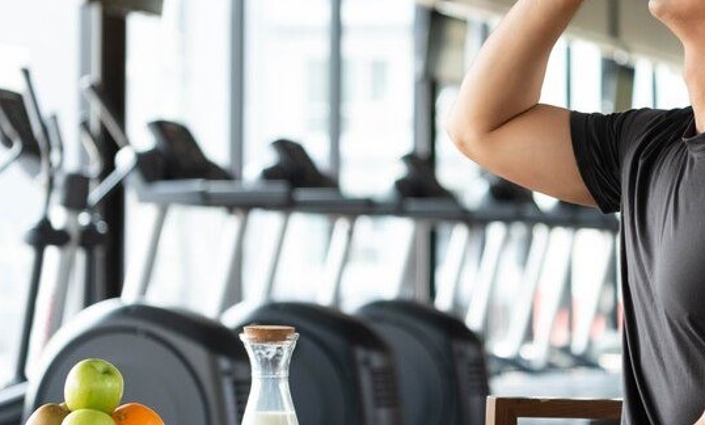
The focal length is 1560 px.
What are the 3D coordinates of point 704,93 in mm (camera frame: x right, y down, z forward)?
(380, -128, 1666)

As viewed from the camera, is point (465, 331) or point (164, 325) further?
point (465, 331)

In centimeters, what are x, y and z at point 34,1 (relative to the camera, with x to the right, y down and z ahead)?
(-110, -73, 548)

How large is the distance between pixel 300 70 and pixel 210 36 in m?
0.84

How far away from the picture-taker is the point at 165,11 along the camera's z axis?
618cm

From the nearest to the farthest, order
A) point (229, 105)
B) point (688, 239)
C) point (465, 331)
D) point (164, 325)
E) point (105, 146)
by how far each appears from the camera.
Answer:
point (688, 239) < point (164, 325) < point (465, 331) < point (105, 146) < point (229, 105)

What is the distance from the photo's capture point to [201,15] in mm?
6432

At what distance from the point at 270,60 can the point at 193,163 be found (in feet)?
6.99

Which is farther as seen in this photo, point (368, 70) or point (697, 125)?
point (368, 70)

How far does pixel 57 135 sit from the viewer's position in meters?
4.55

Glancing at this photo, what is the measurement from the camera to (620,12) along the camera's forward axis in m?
9.52

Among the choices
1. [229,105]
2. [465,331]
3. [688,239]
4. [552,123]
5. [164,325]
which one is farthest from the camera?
[229,105]

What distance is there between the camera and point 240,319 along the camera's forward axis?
3.79m

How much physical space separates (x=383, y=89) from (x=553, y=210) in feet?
3.66

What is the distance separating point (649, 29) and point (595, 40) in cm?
88

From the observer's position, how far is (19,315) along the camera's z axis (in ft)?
17.9

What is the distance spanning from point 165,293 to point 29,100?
6.37ft

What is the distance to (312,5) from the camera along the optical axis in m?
7.33

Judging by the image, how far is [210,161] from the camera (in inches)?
197

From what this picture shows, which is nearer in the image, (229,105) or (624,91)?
(229,105)

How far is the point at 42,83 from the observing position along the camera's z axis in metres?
5.53

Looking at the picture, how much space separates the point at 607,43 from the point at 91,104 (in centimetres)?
461

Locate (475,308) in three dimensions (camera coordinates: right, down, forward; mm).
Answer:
(583, 458, 7399)
